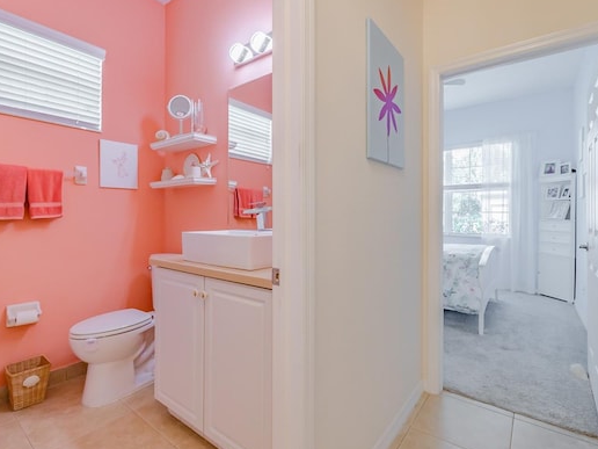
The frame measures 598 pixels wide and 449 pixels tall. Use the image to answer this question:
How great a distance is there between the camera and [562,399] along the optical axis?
6.35 ft

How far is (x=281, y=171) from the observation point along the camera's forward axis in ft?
3.41

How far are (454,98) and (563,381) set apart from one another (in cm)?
389

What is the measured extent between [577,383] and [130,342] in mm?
2866

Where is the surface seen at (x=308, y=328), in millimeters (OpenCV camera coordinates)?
(30, 338, 1030)

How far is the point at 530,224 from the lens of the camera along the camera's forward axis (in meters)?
4.62

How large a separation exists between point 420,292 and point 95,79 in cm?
273

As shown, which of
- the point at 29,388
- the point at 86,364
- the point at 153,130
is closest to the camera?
the point at 29,388

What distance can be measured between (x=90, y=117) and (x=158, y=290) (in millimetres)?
1472

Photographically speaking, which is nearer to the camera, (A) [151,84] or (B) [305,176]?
(B) [305,176]

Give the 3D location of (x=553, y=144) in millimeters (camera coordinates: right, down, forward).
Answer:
(3550, -1125, 4487)

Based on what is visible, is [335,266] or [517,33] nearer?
[335,266]

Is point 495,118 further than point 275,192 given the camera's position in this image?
Yes

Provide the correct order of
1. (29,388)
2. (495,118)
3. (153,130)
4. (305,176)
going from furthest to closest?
(495,118), (153,130), (29,388), (305,176)

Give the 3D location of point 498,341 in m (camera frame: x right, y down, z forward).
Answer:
(1.73, 1.01, 2.80)

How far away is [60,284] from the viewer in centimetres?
211

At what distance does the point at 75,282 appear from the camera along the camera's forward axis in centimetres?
218

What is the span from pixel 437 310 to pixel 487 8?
1768 millimetres

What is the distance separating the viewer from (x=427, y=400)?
6.34 ft

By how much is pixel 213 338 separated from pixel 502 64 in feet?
6.87

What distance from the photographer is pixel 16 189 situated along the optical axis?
6.09 feet

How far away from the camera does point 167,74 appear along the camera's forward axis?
2.70 meters

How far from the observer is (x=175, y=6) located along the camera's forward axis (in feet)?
8.64
